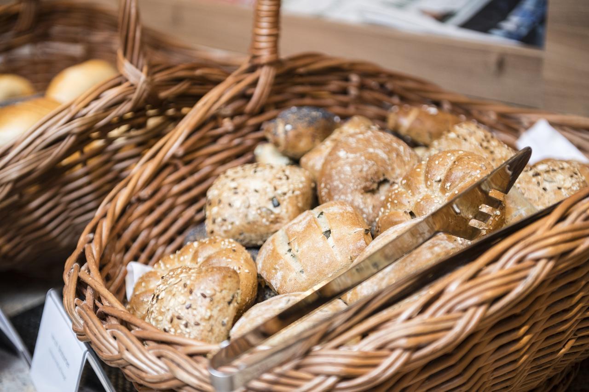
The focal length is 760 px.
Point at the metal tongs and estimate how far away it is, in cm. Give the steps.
Position in the image: (441, 220)
Edge pixels: (213, 385), (529, 159)
Span in the image = √((529 - 213)² + (385 - 159)²) = 388 px
Actual span ≈ 20.8 cm
Distance = focal length · actual span / span in the image = 760 · 20.8 / 388 = 40.7 cm
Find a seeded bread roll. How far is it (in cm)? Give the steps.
Position in the image: (435, 188)
Edge pixels: (377, 219), (491, 165)
Span in the image = √((491 - 377)² + (219 - 165)²) = 126 px
Actual span ≈ 8.5 cm
Distance = focal length · actual span / span in the image = 760 · 8.5 / 126 = 51.3 cm
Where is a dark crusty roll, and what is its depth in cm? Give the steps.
Position in the image: (313, 247)
Edge pixels: (262, 276), (361, 218)
Span in the image = √((361 - 262)² + (276 - 218)²) = 115 px
Actual span ≈ 7.6 cm
Distance = focal length · actual span / span in the image = 760 · 7.6 / 115 = 50.2 cm
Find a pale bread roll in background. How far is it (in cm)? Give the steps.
Position in the image: (256, 201)
Edge pixels: (205, 220), (312, 181)
Span in the image = √((312 - 205)² + (220 - 181)²) = 114 px
Actual span ≈ 8.5 cm
Distance = focal length · actual span / span in the image = 760 · 8.5 / 114 = 56.7 cm
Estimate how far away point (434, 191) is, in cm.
50.7
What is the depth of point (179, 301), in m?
0.466
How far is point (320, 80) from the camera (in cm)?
67.3
